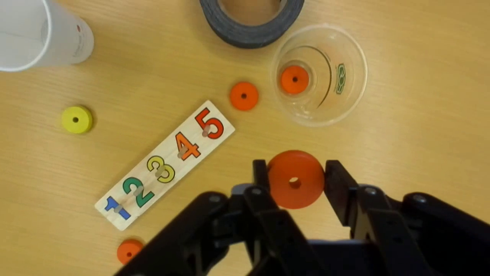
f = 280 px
### How wide must the gripper open to fit around the pegged number board at column 203, row 131, in cm?
5.3

### Sanity check: how long is the pegged number board at column 203, row 131 really, in cm?
21.5

### Tell me the distance from the viewpoint to the round orange token at column 296, row 175. In cm, please.
16.7

### what is distance of the white cup at column 58, row 49 to the camera
In cm, please.
27.9

### Tell me how far into the scene the pegged number board at column 203, row 131 sits, measured from the camera. In cm, please.
37.2

